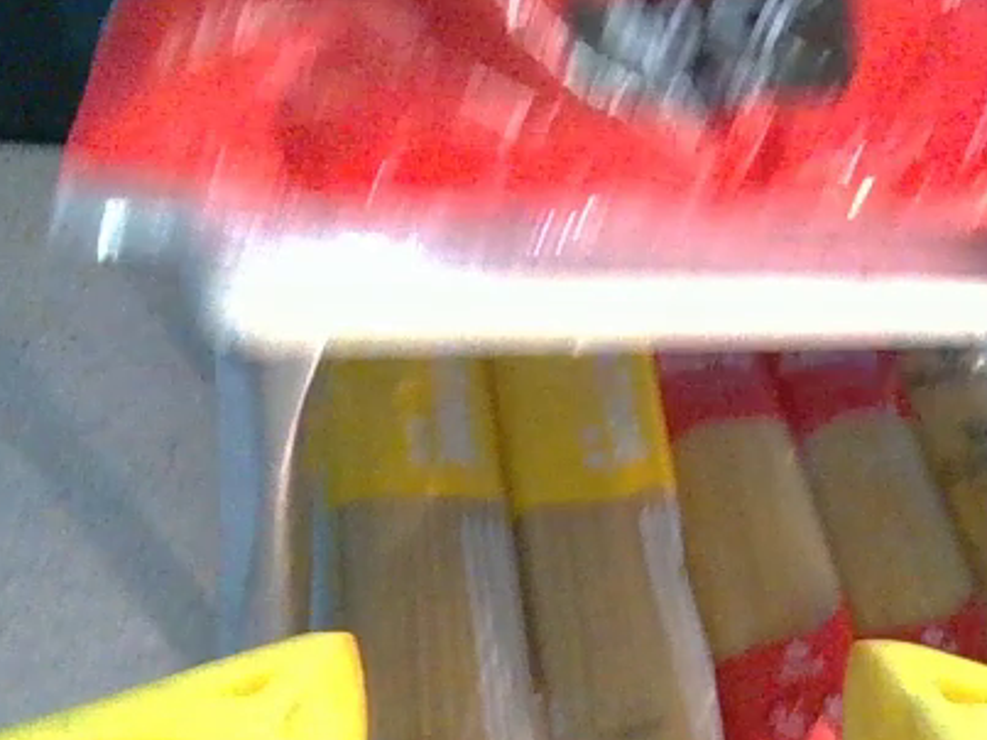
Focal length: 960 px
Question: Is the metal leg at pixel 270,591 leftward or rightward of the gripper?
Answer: left

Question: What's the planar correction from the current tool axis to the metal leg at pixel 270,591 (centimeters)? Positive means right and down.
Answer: (-9.1, 10.9)

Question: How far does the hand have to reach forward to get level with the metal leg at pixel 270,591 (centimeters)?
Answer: 13.3

